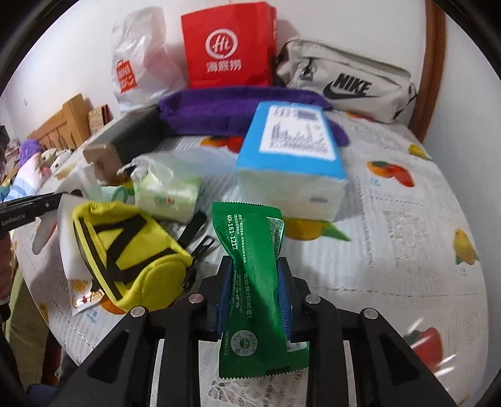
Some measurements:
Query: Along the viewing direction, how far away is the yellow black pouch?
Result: 0.110 meters
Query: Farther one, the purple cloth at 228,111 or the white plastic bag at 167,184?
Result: the purple cloth
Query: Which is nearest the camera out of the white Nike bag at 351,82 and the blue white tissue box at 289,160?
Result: the blue white tissue box
